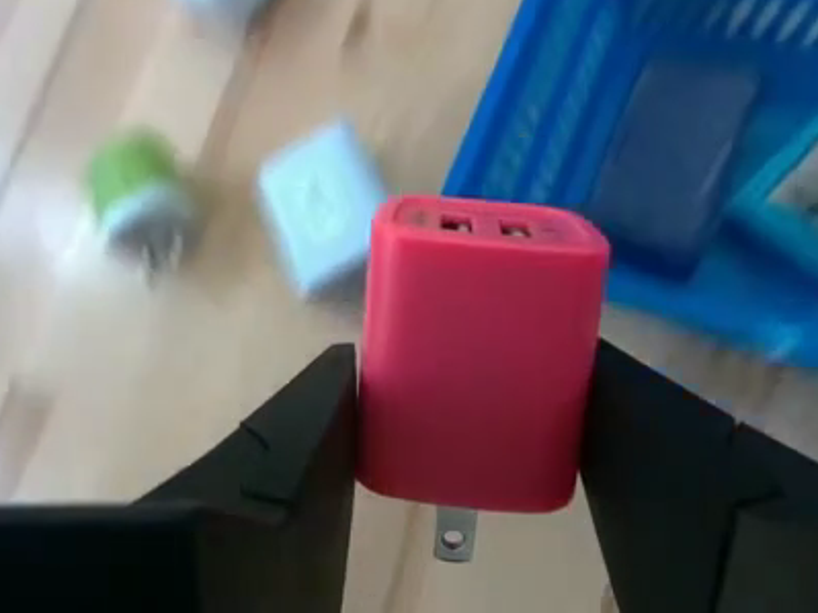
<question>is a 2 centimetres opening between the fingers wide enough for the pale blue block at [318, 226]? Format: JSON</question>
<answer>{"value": false}</answer>
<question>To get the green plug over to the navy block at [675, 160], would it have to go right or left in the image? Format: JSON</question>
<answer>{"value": "right"}</answer>
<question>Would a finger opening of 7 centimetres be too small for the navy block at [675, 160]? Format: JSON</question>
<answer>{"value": false}</answer>
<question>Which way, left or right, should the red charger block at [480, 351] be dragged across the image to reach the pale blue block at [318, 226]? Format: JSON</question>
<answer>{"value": "left"}</answer>
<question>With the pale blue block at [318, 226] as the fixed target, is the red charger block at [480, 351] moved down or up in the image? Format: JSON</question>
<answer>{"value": "up"}</answer>
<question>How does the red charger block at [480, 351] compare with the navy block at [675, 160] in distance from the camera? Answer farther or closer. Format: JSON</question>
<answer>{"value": "closer"}</answer>
